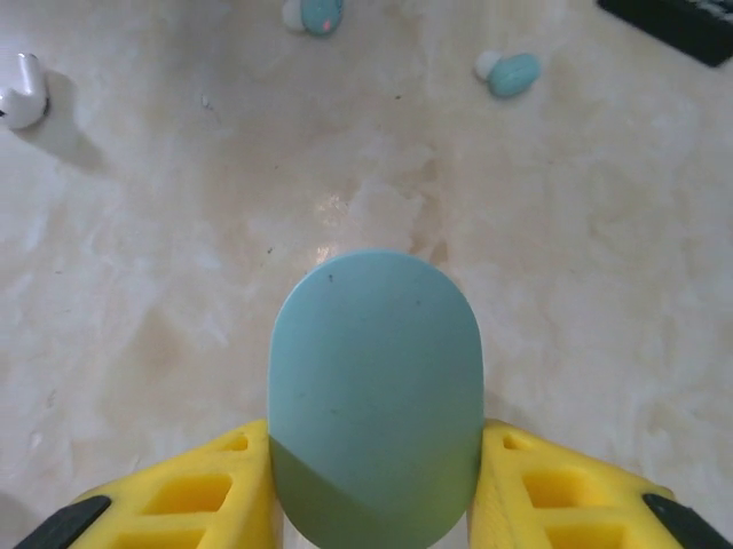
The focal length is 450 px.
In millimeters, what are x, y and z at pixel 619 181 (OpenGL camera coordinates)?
(114, 44, -201)

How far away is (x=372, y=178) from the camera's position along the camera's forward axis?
194 mm

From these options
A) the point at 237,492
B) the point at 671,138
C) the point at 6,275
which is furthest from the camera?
the point at 671,138

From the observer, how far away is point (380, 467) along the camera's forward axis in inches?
3.14

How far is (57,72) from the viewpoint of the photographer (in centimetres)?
19.1

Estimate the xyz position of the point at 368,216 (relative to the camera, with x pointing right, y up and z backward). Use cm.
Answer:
(0.1, 2.7, -19.2)

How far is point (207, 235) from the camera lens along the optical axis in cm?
18.7

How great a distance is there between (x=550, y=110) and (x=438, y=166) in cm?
5.9

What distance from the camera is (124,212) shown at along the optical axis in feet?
0.611

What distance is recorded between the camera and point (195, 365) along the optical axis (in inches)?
7.12

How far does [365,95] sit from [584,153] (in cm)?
10.2

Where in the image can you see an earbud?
(313,13)

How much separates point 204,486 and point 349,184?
144mm

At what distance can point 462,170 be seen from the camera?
0.648 ft

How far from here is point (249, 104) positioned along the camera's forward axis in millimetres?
195

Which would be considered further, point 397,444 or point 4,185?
point 4,185

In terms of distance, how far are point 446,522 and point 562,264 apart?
0.467ft

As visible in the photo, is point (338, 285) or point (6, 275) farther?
point (6, 275)

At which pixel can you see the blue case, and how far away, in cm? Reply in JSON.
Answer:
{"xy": [376, 390], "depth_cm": 8.0}

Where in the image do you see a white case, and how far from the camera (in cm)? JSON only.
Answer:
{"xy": [21, 89], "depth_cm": 18.5}
